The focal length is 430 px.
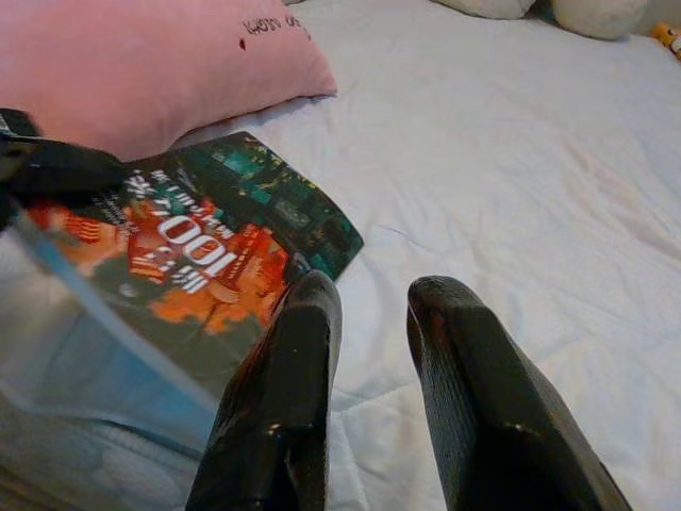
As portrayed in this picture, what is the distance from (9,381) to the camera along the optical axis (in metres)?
0.283

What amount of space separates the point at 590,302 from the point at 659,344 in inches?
2.05

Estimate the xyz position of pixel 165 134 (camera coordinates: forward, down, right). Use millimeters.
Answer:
(354, -97, -145)

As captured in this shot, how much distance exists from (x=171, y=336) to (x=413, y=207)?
0.838 ft

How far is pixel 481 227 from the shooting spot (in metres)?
0.391

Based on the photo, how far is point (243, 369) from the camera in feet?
0.227

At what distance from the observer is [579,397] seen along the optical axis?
280mm

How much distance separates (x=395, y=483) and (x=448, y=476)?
0.213 m

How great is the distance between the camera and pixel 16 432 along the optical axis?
318 mm

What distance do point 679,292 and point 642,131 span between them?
0.350 m

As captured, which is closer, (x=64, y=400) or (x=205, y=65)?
(x=64, y=400)

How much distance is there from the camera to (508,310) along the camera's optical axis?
32.3cm

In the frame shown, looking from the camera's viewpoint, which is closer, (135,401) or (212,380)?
(212,380)

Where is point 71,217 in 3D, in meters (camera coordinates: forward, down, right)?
(0.220, -0.017, -0.138)

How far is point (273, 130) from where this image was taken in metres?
0.458

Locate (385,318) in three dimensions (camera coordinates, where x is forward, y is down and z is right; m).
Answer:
(0.307, 0.048, 0.032)

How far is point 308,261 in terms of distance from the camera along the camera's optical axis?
294 mm

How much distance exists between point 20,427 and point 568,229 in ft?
1.589

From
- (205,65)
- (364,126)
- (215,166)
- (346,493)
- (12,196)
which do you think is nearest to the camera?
(12,196)

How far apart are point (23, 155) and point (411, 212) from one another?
0.288 m

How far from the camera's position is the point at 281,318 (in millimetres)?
75

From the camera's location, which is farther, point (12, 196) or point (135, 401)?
point (135, 401)

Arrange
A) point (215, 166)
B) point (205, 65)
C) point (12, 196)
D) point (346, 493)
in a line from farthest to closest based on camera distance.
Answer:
point (205, 65) → point (215, 166) → point (346, 493) → point (12, 196)
